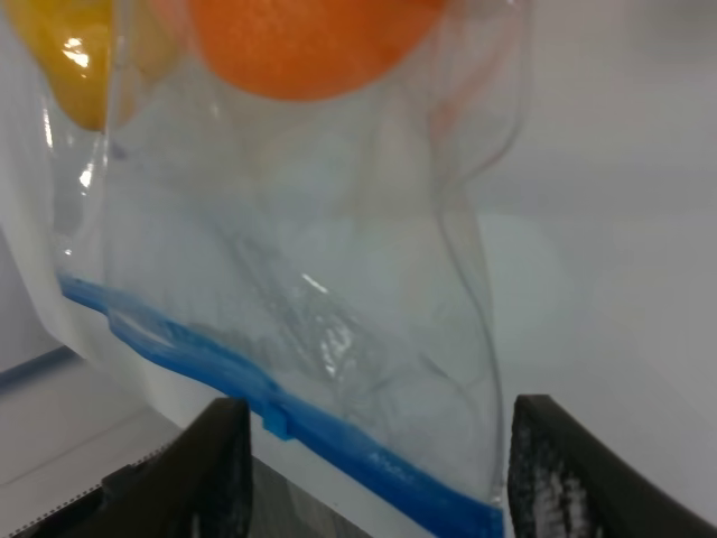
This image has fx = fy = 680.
**Question:** Which one is closer up, pixel x=338, y=281 or pixel x=477, y=129?
**Answer:** pixel x=477, y=129

**Question:** quick q: pixel x=44, y=464 farther from cam than pixel x=612, y=246? Yes or no?
**Answer:** yes

**Question:** What depth does the camera see pixel x=578, y=27 at in m?
**Answer:** 0.190

**Question:** Find which of pixel x=524, y=321 and pixel x=19, y=49 lies farther from the camera.
**Answer:** pixel x=19, y=49

